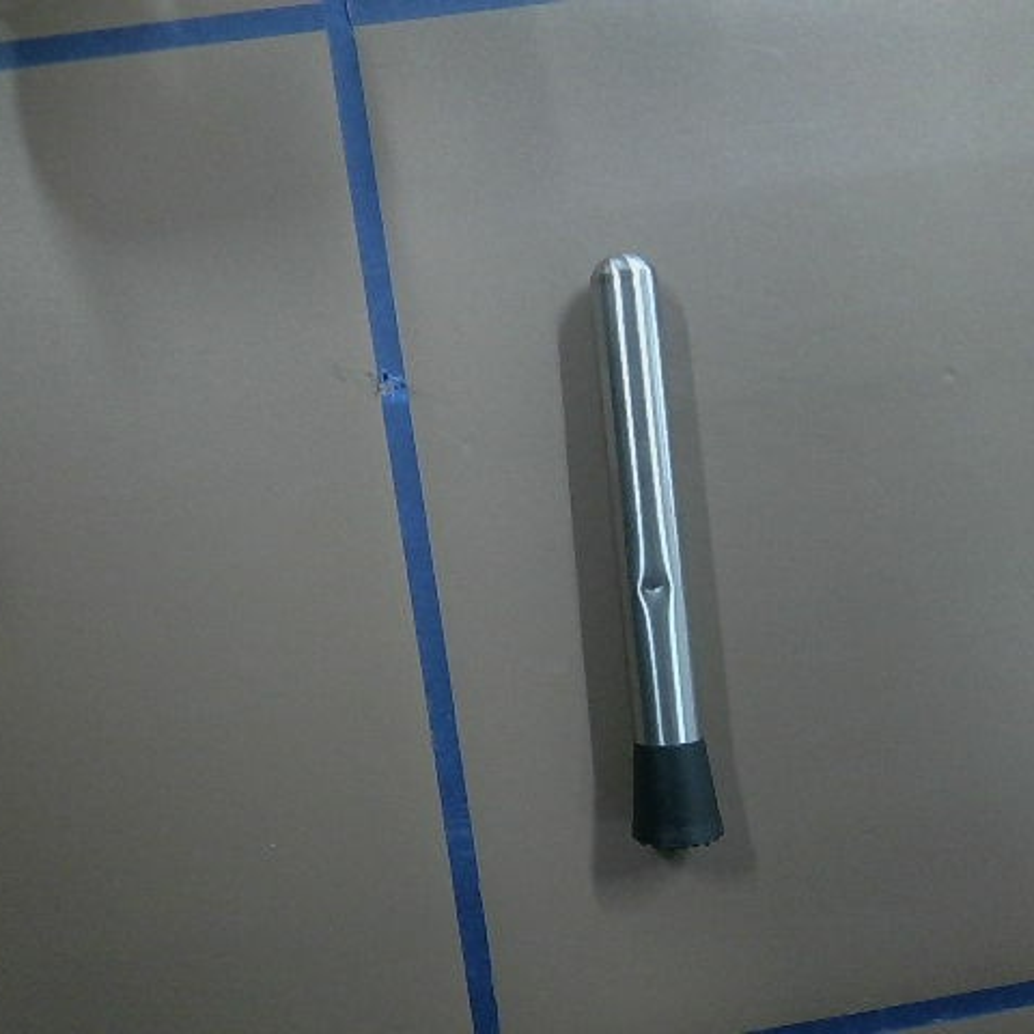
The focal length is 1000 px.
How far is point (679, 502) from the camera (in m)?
0.370
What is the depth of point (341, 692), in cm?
36.3
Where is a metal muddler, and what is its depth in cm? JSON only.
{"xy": [673, 787], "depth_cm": 34.8}
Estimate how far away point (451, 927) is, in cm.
36.7
